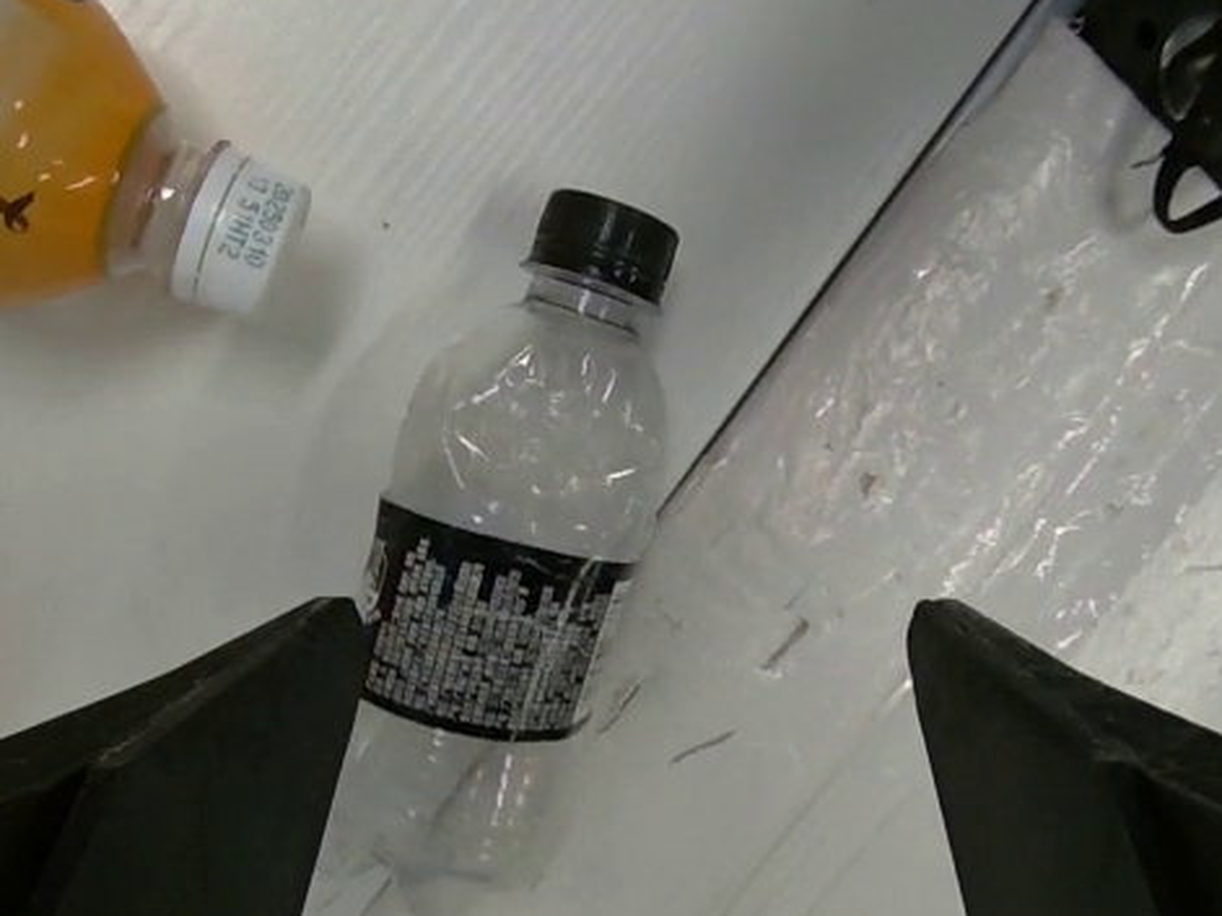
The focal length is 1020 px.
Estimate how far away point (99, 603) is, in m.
0.23
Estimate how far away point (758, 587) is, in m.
0.27
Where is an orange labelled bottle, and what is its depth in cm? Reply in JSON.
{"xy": [16, 167], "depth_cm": 16.3}
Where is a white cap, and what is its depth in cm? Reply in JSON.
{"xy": [245, 221], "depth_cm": 18.4}
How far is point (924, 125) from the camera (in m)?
0.26
